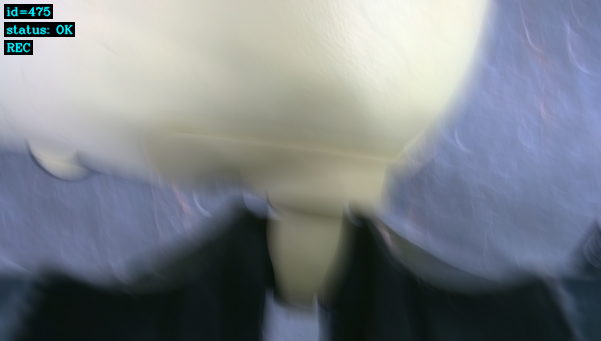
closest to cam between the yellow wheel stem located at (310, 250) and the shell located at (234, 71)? the shell
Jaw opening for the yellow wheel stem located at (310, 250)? about 0.024 metres
